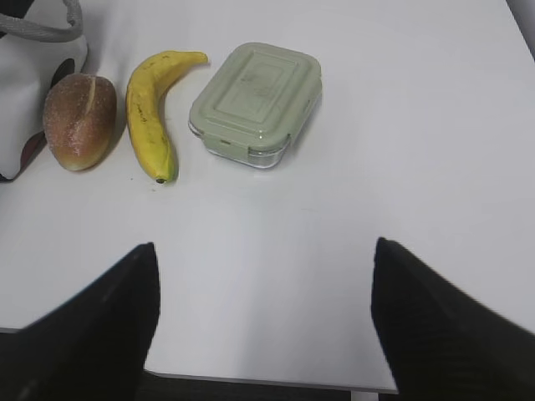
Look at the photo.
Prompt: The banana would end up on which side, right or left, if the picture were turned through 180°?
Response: Right

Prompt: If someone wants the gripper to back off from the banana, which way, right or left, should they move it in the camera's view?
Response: Right

